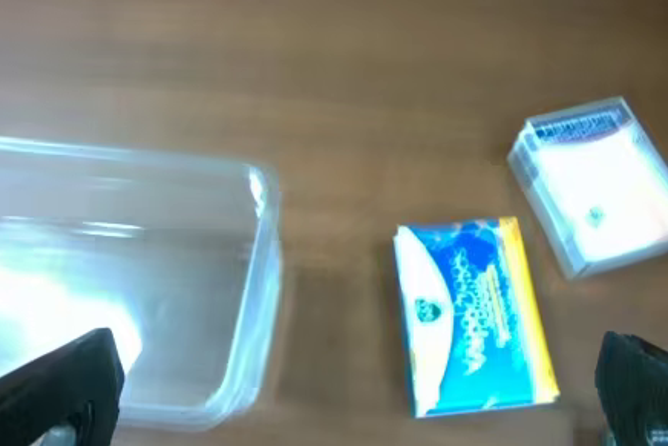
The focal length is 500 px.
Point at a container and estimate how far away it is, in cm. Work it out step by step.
Position in the image: (613, 209)
Edges: (538, 215), (659, 154)
Size in pixels = sqrt((659 - 538)**2 + (215 - 154)**2) = 136 px
Physical size ~ 9.1 cm
Depth = focal length * physical size / size in pixels = 500 * 9.1 / 136 = 33.5 cm
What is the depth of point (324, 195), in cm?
37.2
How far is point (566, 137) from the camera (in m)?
0.354
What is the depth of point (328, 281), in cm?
34.0
